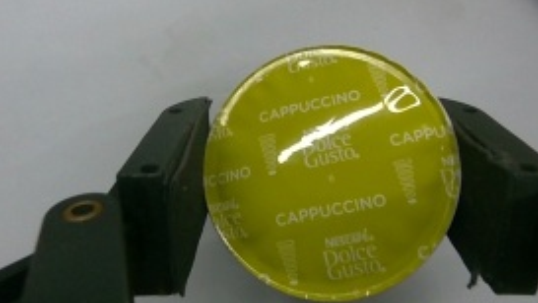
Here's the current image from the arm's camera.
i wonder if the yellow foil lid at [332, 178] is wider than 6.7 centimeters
no
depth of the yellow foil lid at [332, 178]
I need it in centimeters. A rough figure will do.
I'd say 8 centimeters.
